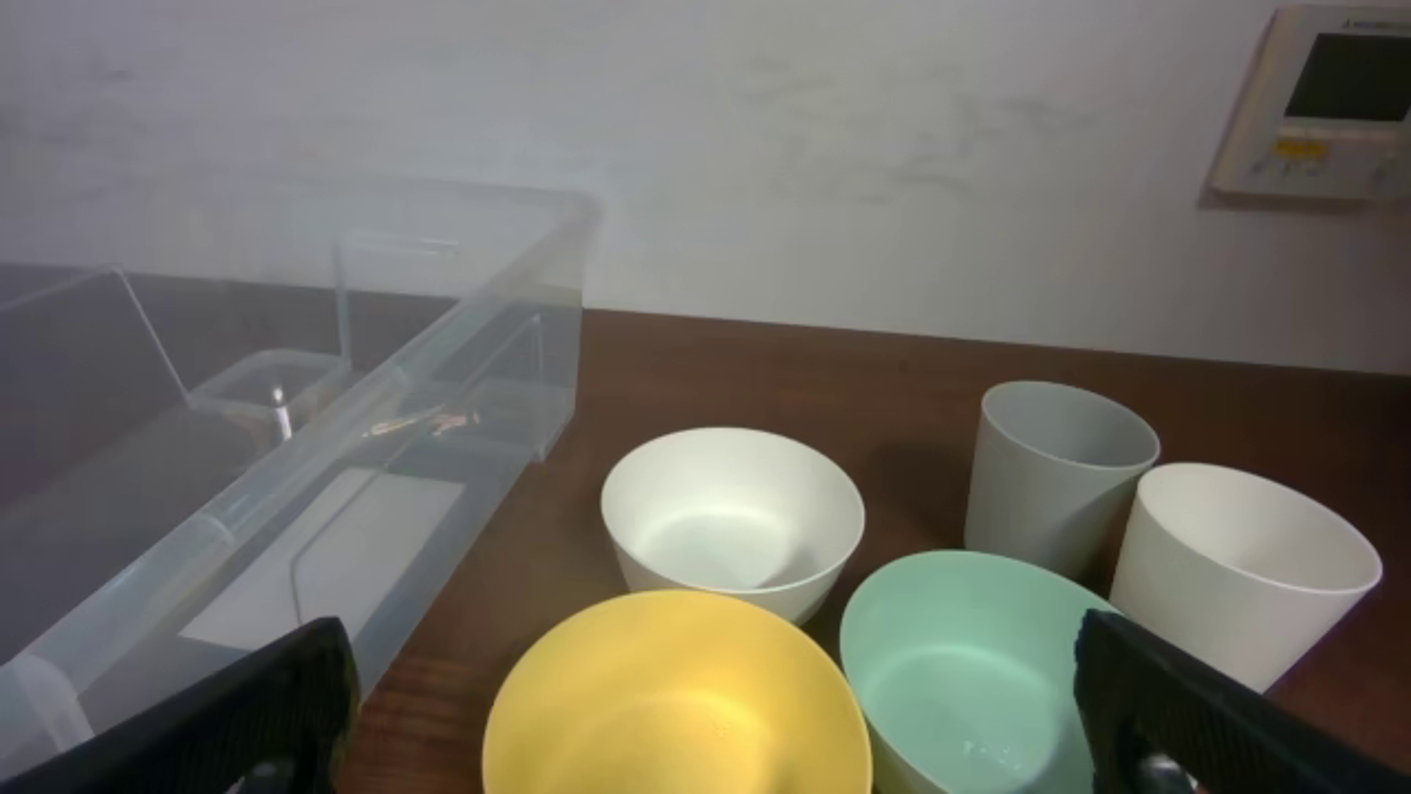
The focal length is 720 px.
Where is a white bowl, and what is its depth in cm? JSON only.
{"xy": [733, 508], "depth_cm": 38.0}
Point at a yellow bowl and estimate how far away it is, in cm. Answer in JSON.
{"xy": [673, 695], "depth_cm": 27.9}
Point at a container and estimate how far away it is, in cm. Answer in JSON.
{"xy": [292, 340], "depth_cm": 50.4}
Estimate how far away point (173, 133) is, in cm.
59.2
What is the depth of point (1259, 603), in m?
0.243
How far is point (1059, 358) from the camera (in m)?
0.591
